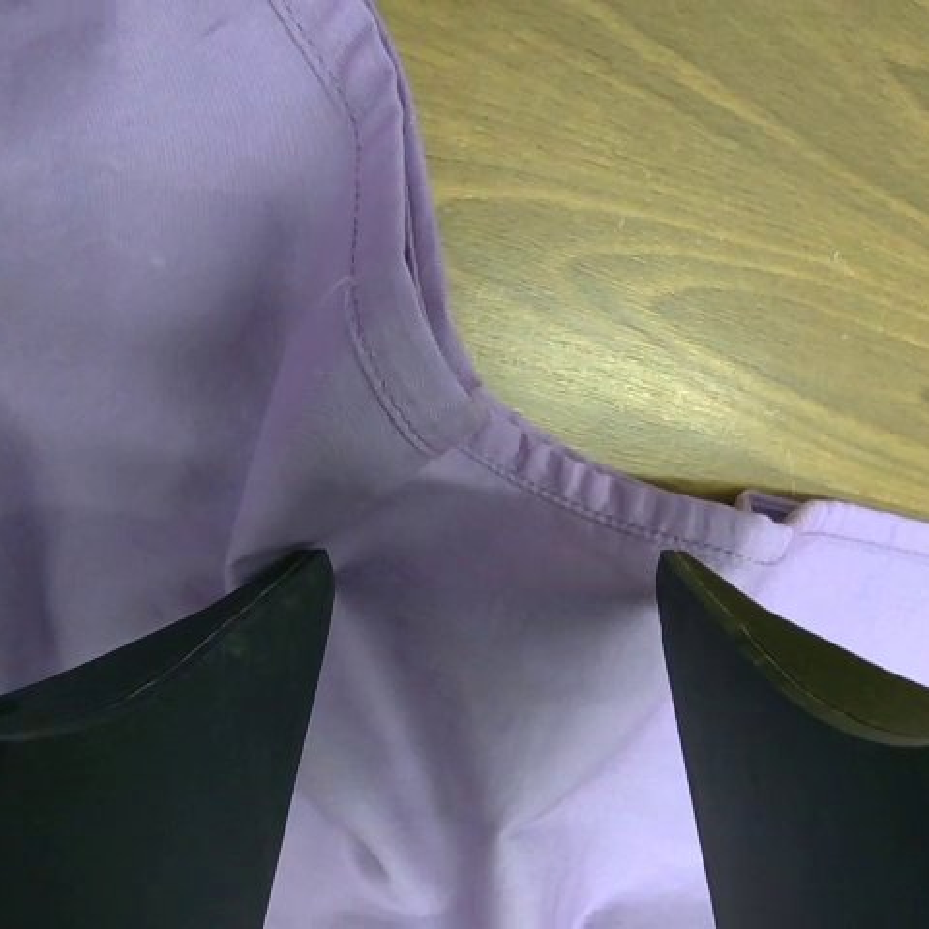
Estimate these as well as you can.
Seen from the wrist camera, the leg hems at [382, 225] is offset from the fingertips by 0.021m left.
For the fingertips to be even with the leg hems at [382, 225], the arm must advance 0.050m.
